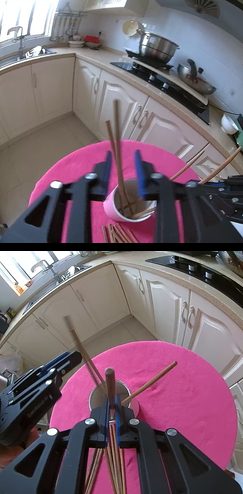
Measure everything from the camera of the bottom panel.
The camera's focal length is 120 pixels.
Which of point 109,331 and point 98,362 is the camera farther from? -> point 109,331
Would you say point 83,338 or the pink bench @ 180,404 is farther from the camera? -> point 83,338
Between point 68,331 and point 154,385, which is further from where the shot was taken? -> point 68,331
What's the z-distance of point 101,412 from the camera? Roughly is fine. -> 95 millimetres
